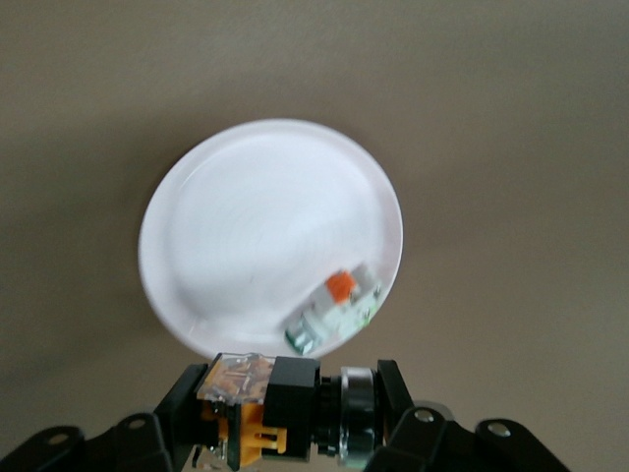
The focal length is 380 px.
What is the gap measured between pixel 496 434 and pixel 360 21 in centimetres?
24.1

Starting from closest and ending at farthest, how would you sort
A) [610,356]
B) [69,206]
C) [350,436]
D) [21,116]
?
[350,436] < [21,116] < [69,206] < [610,356]

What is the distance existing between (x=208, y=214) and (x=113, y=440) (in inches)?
6.82

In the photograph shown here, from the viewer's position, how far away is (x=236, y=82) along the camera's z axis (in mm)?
239

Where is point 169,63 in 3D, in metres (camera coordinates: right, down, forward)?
(-0.088, -0.105, 0.227)

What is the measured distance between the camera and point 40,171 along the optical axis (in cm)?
23.0

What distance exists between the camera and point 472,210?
12.41 inches

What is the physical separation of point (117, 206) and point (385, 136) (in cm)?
19.0

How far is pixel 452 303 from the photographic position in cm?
34.5

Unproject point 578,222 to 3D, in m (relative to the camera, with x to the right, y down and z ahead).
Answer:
(0.242, -0.014, 0.348)

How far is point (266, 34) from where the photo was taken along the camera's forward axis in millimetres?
234

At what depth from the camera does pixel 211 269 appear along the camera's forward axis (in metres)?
0.274

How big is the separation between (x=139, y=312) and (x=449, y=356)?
0.921 ft

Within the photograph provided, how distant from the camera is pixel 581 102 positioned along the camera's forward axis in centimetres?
30.5

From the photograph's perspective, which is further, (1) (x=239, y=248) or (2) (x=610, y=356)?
(2) (x=610, y=356)

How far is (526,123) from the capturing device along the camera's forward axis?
299 mm

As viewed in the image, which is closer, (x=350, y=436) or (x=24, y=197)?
(x=350, y=436)

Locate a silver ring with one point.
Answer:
[357,413]
